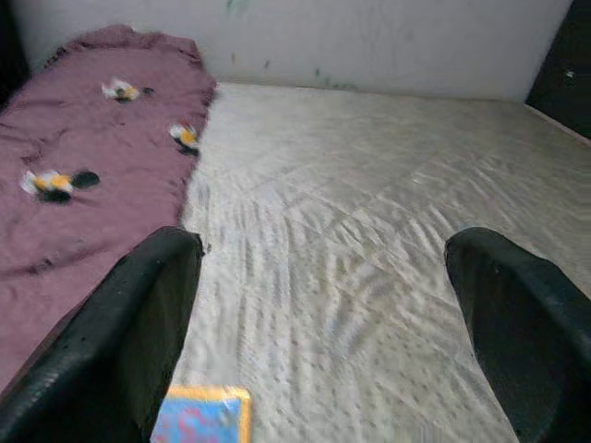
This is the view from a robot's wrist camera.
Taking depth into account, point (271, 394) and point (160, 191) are 420 mm apart.
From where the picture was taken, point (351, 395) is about 427 mm away.
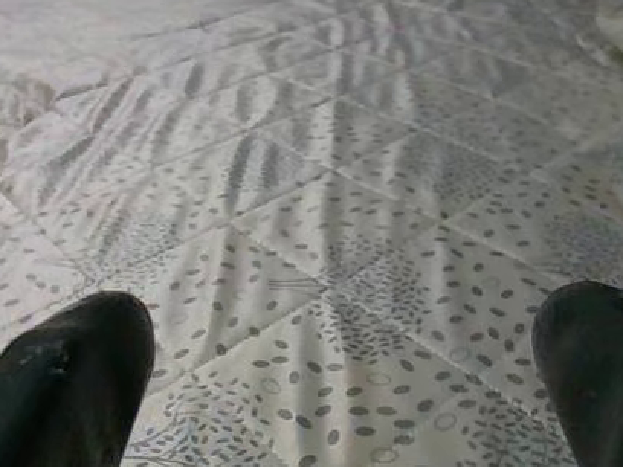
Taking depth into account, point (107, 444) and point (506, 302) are 293 mm apart.
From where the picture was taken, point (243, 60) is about 661 mm away.
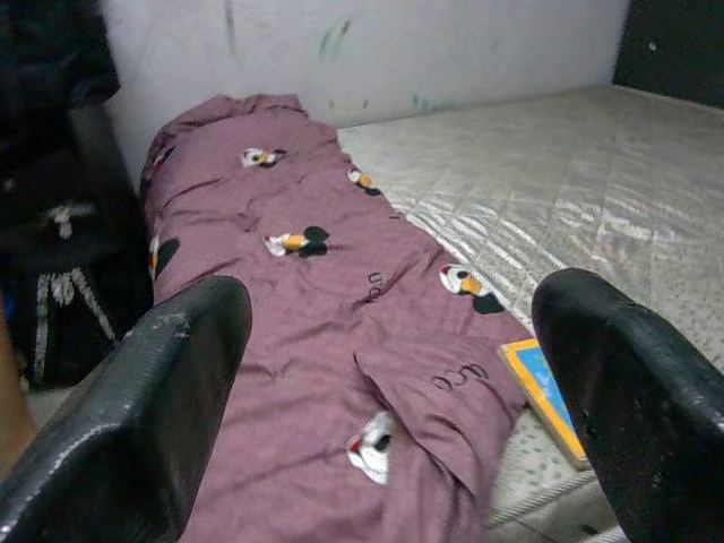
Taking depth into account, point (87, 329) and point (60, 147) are 409 mm apart.
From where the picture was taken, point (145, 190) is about 1262 mm away.
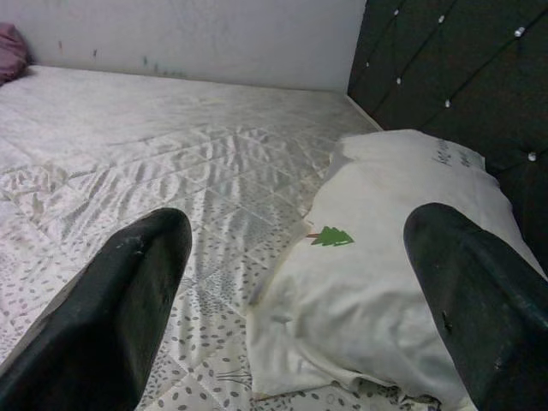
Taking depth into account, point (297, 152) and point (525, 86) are 491 mm apart.
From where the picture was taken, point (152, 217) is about 87 mm away.
